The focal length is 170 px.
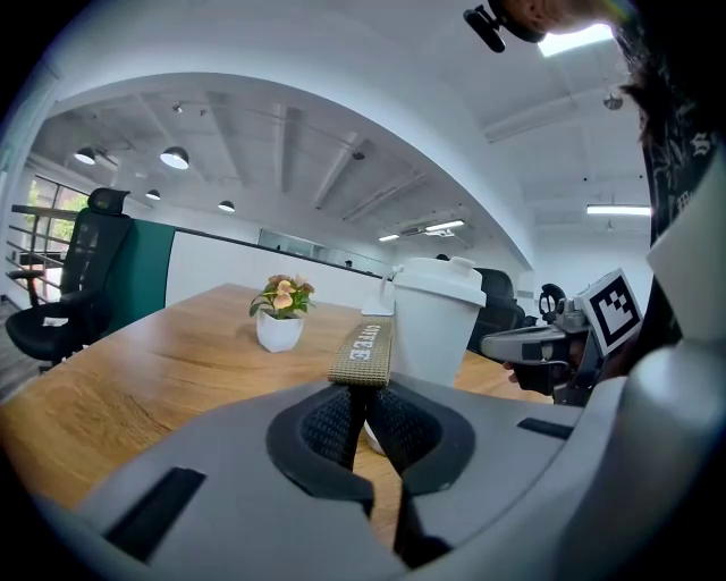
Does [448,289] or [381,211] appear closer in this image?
[448,289]

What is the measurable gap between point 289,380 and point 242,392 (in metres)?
0.07

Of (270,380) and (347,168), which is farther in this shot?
(347,168)

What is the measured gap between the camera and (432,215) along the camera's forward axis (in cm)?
429.2

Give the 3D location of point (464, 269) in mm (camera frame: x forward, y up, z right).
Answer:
(132, 17, 86)

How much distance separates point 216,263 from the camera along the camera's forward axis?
0.73 meters

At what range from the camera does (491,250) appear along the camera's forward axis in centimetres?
401.3

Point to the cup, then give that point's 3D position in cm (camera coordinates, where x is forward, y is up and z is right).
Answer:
(437, 329), at (13.0, -3.2, 6.0)

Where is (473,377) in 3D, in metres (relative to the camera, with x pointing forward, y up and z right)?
(0.368, -0.226, 0.285)

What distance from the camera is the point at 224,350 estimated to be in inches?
9.32

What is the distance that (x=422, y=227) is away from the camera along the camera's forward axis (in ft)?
15.25

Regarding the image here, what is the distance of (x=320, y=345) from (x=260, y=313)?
0.16 meters

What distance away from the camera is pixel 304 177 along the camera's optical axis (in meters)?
4.12

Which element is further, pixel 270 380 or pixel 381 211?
pixel 381 211

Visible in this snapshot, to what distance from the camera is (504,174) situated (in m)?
2.13

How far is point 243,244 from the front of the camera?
2.562 ft

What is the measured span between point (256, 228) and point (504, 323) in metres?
5.85

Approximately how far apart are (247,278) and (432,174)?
188.0 cm
